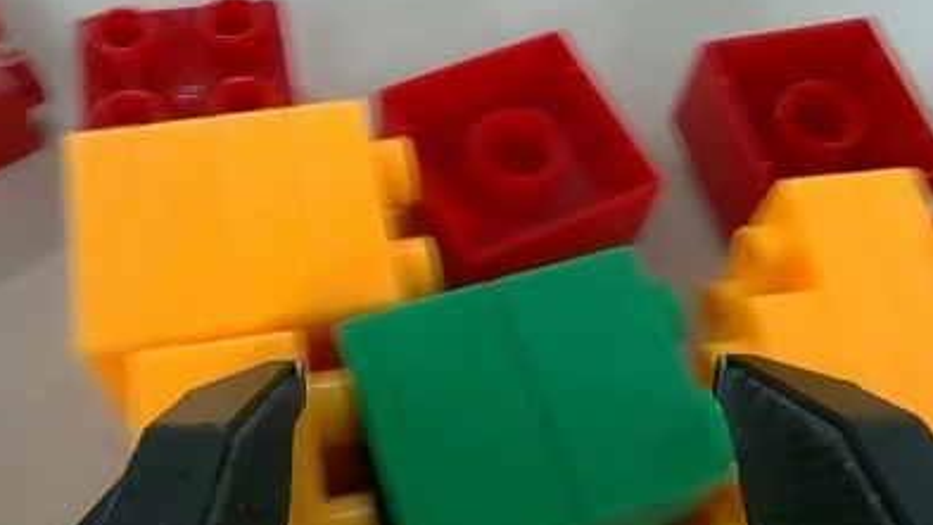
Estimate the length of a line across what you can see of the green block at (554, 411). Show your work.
True span ≈ 3.9 cm
Edge pixels: (378, 471), (689, 367)
Span in the image = sqrt((689 - 378)^2 + (471 - 367)^2) = 328 px
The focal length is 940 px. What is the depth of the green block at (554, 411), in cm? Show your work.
Depth = focal length * true span / span in the image = 940 * 3.9 / 328 = 11.2 cm
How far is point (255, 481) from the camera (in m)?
0.082
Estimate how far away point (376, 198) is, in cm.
11.7
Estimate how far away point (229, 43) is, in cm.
13.3
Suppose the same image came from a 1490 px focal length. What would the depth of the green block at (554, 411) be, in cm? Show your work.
Depth = focal length * true span / span in the image = 1490 * 3.9 / 328 = 17.7 cm
